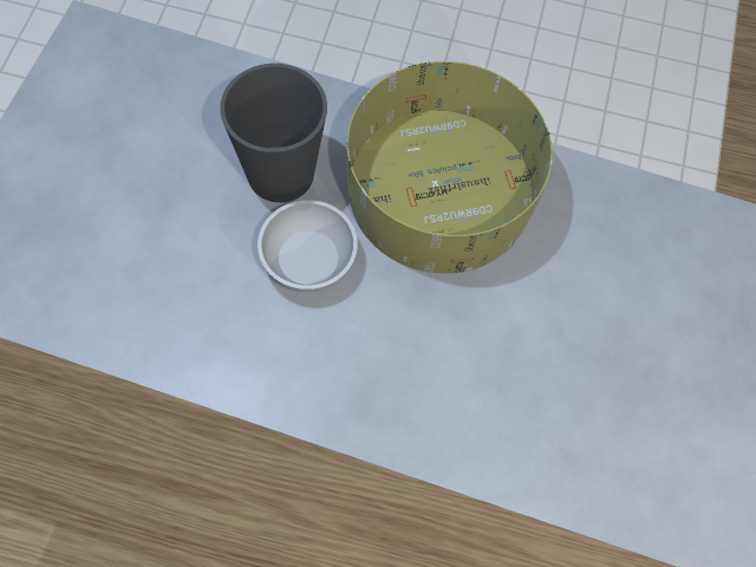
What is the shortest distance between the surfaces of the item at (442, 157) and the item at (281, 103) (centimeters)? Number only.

2

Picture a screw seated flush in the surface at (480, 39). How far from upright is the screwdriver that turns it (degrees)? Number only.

0

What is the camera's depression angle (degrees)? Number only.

66

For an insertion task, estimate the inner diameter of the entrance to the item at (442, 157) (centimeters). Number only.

15

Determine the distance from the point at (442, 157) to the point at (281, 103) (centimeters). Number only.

13

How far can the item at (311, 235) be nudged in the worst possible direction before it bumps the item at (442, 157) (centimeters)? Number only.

1

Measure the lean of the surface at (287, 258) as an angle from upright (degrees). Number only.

90

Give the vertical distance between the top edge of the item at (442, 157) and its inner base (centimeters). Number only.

6

